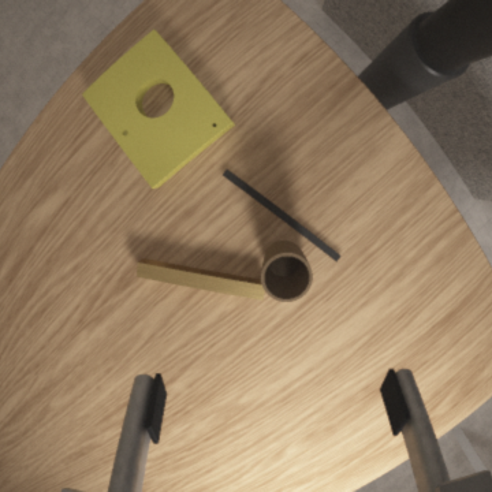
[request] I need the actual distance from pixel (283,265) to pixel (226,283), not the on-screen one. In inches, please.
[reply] 2.8
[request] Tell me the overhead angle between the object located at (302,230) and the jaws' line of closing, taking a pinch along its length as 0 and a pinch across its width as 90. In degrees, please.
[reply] 37
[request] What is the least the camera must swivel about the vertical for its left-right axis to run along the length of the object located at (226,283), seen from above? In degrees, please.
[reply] 9
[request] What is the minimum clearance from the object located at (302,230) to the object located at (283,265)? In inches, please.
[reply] 0.5
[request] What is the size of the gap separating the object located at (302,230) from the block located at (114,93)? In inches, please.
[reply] 1.4
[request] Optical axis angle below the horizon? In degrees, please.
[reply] 77
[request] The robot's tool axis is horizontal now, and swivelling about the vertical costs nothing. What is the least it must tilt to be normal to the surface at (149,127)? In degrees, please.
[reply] 90
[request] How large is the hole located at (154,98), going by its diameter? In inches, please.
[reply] 1.8
